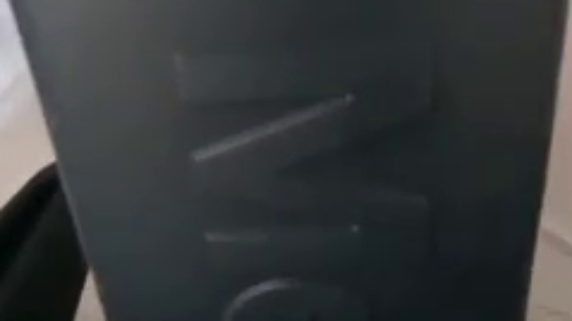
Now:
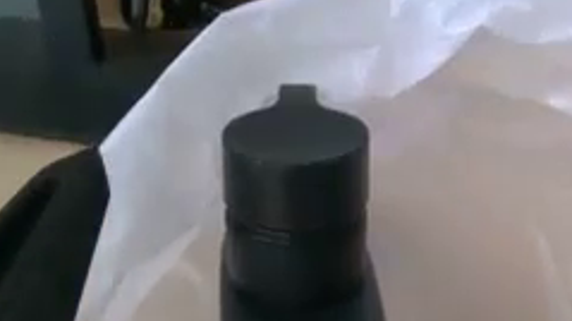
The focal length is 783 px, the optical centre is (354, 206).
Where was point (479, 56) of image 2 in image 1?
out of view
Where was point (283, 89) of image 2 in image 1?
out of view
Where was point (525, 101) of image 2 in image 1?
out of view
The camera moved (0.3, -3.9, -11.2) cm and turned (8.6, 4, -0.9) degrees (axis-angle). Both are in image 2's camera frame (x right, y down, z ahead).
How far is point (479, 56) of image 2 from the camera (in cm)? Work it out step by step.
In image 1: out of view, so can't triangulate
Estimated depth ≈ 21.0 cm
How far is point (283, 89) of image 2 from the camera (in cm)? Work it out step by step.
In image 1: out of view, so can't triangulate
Estimated depth ≈ 18.7 cm
